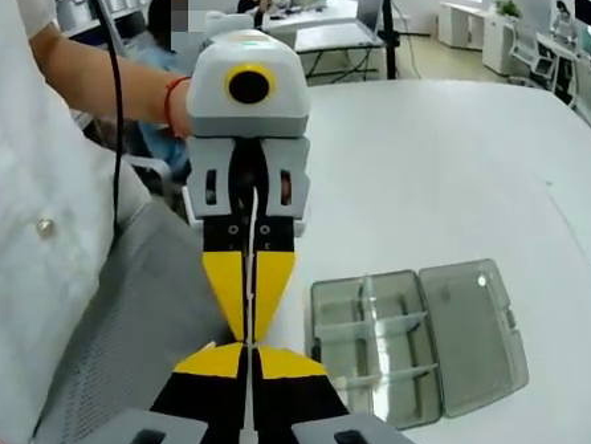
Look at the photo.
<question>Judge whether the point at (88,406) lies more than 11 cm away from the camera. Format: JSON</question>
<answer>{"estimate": true}</answer>
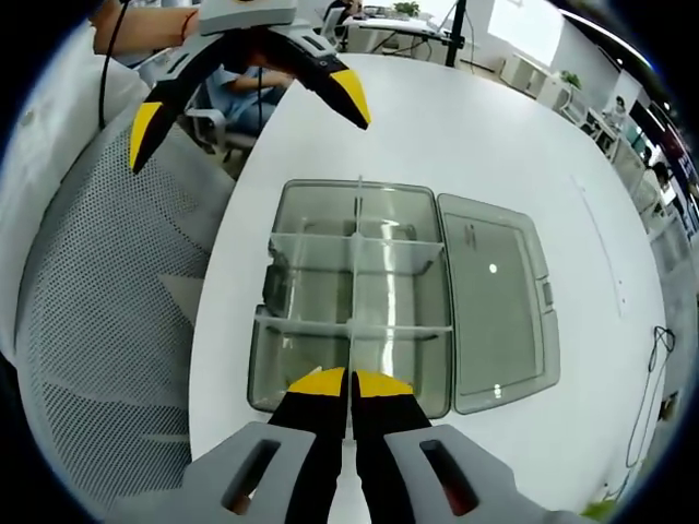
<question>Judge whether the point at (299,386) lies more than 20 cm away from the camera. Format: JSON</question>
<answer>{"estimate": false}</answer>
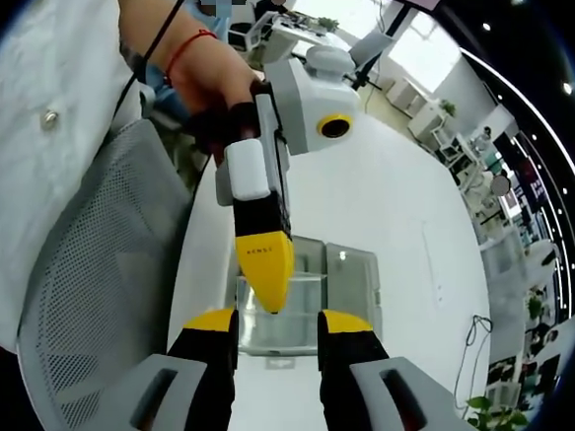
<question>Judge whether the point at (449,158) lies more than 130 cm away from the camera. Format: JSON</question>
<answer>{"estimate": true}</answer>
